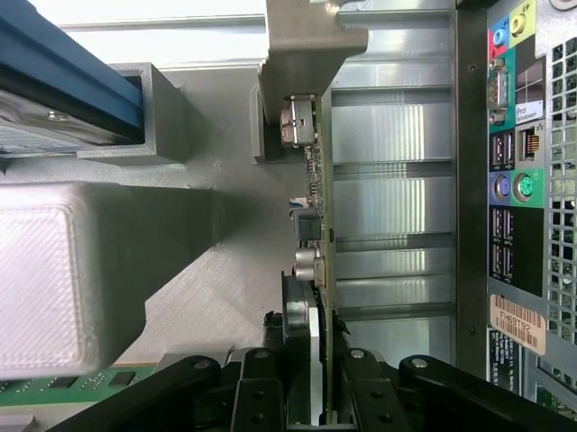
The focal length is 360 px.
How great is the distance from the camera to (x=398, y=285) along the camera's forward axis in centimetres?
19.9

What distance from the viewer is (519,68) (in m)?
0.150

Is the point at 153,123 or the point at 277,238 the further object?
the point at 277,238

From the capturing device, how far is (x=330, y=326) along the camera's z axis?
0.116 meters

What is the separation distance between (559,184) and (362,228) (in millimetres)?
90

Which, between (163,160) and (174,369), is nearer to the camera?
(174,369)

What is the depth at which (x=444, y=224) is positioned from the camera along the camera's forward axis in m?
0.195

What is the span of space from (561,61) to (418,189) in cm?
8.2

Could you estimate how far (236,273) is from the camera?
0.191 meters

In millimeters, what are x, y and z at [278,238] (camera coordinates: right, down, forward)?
(-5, 10, 190)

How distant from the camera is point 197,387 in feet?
0.305

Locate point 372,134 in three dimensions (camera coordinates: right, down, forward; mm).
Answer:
(46, -46, 192)

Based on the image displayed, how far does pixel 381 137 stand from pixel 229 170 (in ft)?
0.275

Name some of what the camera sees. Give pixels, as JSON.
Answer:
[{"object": "gpu", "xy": [321, 207]}, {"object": "grey bracket", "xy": [302, 72]}]

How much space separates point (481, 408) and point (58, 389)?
188 millimetres

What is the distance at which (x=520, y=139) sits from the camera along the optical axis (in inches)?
5.98

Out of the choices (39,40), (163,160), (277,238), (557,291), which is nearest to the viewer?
(39,40)

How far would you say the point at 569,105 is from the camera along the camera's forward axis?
0.127 meters
